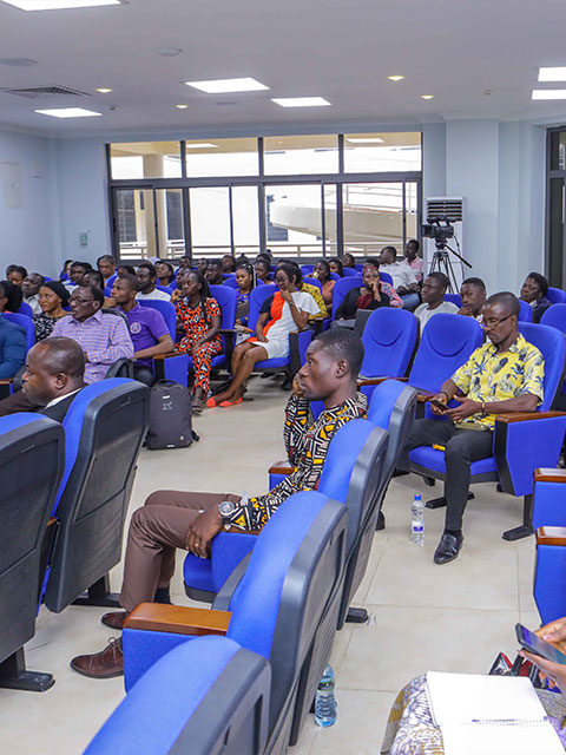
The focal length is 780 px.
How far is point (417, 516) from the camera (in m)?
3.730
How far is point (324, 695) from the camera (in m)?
2.309
